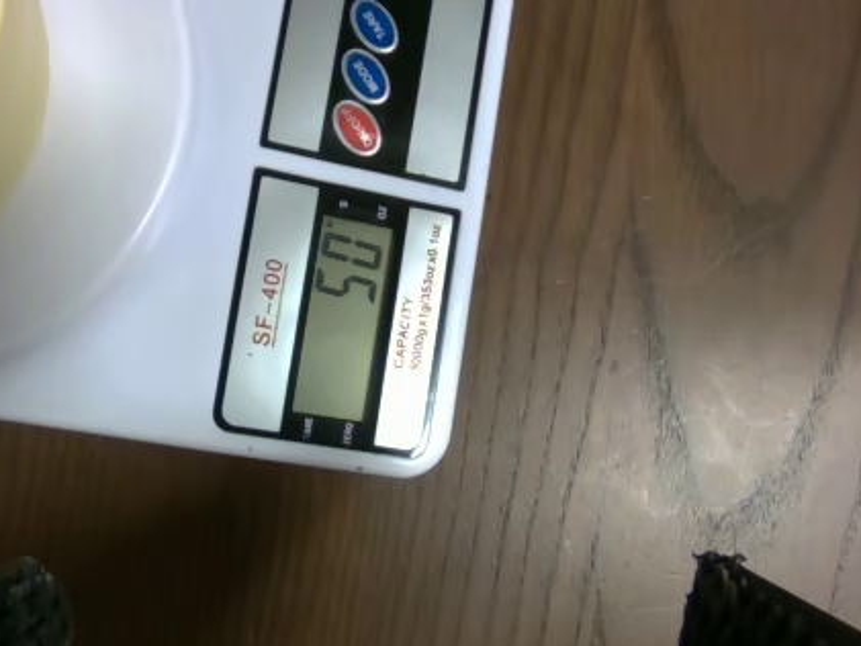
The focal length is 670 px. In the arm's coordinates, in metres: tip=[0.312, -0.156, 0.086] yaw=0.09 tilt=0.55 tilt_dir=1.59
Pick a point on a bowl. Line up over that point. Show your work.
Bowl: at (15, 111)
Spot straight below the gripper: (362, 515)
Offset right in the image ≈ -0.068 m
Offset up in the image ≈ 0.084 m
Image right, in the arm's axes = (cos(yaw), sin(yaw)) = (cos(0.09), sin(0.09)) = (0.996, 0.090)
Image up, in the arm's axes = (-sin(yaw), cos(yaw)) = (-0.090, 0.996)
Move = offset right · image right + offset up · image up = -0.068 · (0.996, 0.090) + 0.084 · (-0.090, 0.996) = (-0.075, 0.078) m
Target = tip + move = (0.312, -0.156) + (-0.075, 0.078) = (0.237, -0.078) m
Length of the move = √((-0.075)² + 0.078²) = 0.108 m
Lined up to begin with (within 0.02 m)? 0.108 ≥ 0.02, so no
